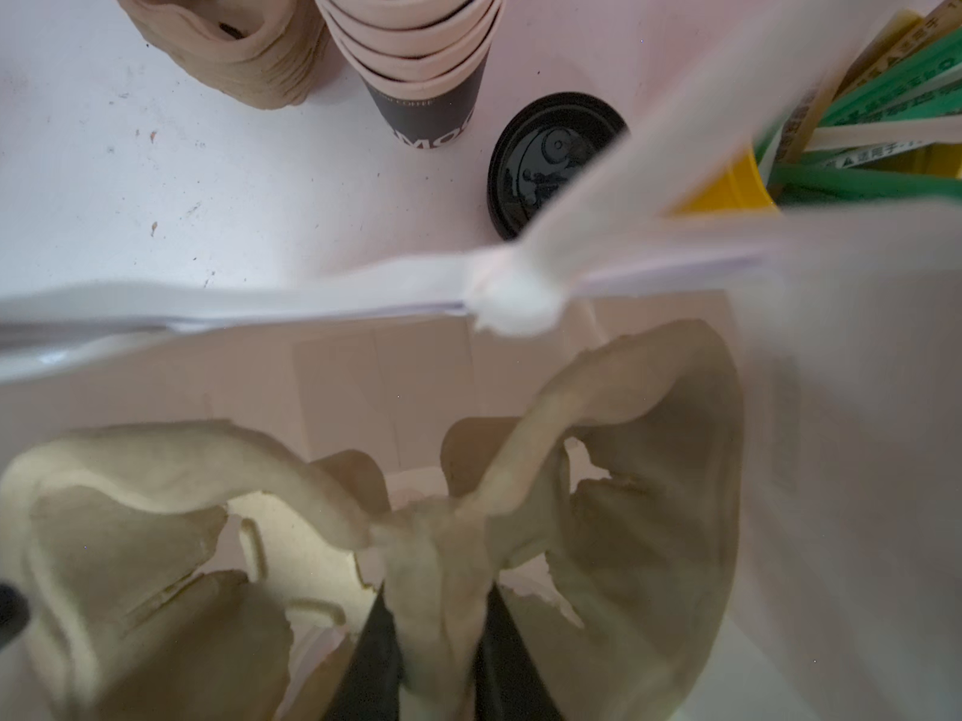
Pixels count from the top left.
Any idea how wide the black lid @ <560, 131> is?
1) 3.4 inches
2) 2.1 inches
2
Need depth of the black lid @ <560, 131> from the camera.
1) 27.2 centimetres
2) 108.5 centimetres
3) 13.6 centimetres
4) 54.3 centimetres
1
